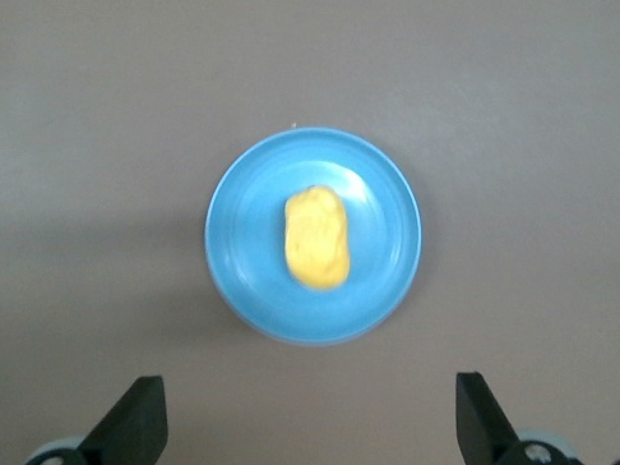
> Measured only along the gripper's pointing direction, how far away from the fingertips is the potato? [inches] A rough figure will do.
~11 inches
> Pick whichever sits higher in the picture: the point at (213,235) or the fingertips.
The point at (213,235)
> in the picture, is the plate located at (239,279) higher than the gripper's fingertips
Yes
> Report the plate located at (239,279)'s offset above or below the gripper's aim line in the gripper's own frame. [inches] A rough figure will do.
2 inches down
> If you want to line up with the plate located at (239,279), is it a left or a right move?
Left
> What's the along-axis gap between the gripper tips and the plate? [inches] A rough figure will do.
~12 inches
